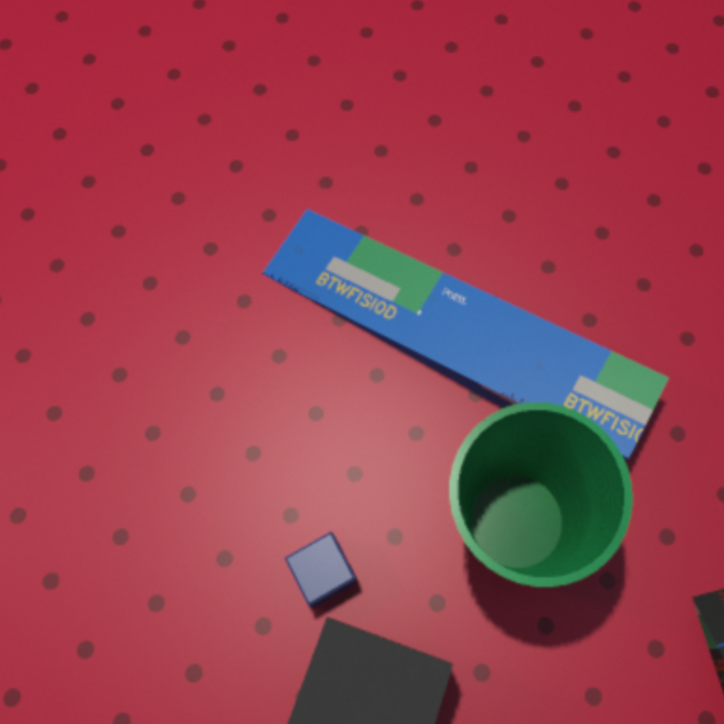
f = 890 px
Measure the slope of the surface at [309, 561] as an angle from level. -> 1 deg
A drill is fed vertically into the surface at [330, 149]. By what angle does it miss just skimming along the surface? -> 90 deg
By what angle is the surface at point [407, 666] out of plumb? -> 90 deg
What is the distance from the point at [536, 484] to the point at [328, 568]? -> 10.2 centimetres
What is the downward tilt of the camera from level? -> 72 deg
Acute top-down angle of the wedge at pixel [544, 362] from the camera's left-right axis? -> 31 deg
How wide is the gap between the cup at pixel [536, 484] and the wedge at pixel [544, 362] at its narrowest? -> 1.8 centimetres
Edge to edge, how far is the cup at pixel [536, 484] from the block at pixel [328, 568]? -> 4.9 centimetres
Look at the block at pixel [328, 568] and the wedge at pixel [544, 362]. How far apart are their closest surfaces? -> 9.1 centimetres
